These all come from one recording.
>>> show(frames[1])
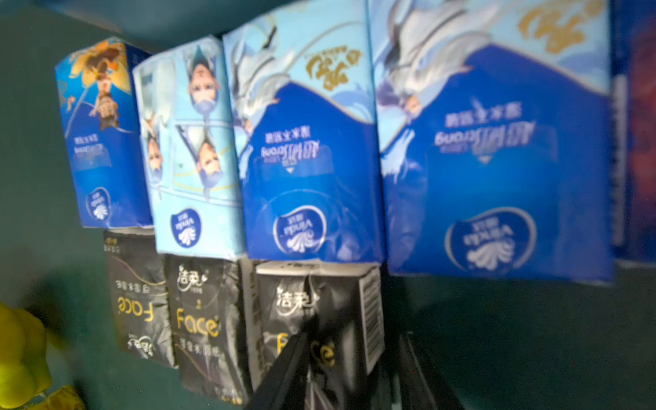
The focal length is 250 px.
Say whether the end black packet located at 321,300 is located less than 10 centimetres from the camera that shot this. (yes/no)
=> Yes.
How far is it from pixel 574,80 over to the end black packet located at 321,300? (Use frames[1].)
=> roughly 8.2 centimetres
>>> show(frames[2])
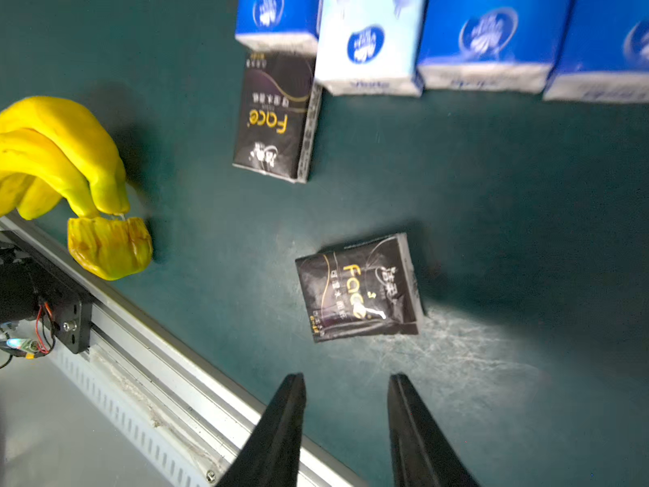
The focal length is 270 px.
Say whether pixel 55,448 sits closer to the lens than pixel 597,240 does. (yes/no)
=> No.
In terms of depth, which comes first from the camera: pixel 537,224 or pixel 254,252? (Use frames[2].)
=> Going with pixel 537,224.
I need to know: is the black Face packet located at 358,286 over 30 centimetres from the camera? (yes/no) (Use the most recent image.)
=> No.
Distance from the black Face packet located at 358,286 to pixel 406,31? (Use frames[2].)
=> ~11.5 centimetres
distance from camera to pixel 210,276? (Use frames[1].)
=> It's 10.5 centimetres away.
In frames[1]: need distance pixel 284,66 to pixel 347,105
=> About 2.4 centimetres apart.
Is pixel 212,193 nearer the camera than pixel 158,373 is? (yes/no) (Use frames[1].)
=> Yes.
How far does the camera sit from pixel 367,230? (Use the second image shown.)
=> It's 16.4 centimetres away.
